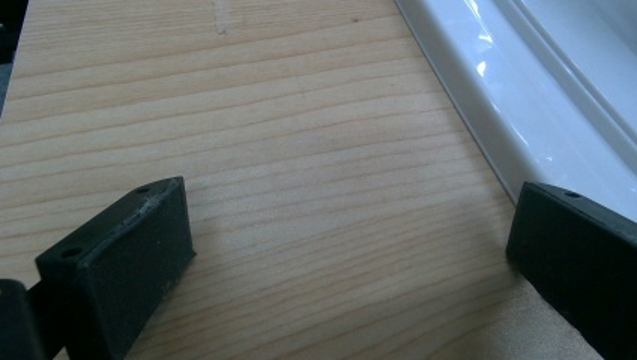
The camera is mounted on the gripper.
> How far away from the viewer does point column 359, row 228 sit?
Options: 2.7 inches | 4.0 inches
4.0 inches
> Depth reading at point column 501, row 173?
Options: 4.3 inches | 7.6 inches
4.3 inches
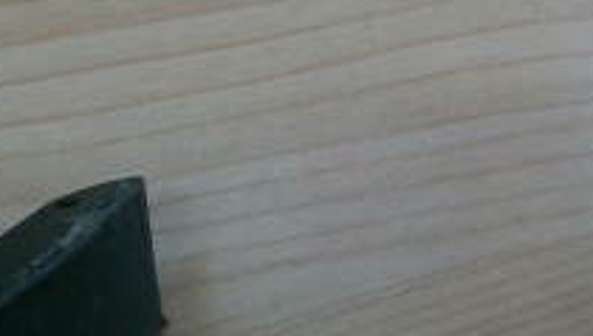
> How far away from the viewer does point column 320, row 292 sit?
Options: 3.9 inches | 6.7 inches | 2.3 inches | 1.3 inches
3.9 inches
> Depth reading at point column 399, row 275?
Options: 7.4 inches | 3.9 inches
3.9 inches
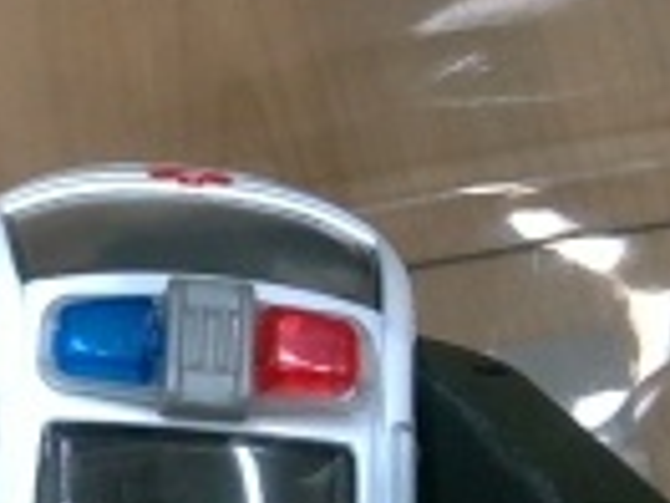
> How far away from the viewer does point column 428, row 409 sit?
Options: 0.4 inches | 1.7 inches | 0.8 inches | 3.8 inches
3.8 inches
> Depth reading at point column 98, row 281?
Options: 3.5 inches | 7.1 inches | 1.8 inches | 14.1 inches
3.5 inches
